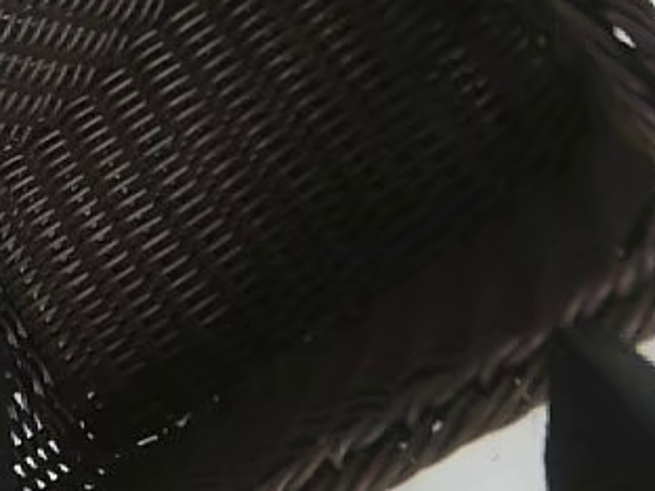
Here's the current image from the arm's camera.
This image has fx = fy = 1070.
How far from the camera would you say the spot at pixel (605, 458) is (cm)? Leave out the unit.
10.9
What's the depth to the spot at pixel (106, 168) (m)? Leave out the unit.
0.361
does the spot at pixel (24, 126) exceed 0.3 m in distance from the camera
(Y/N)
Y
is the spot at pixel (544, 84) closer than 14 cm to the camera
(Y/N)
N
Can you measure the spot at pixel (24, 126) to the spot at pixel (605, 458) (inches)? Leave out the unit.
11.5
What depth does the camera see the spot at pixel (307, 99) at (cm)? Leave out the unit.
33.0
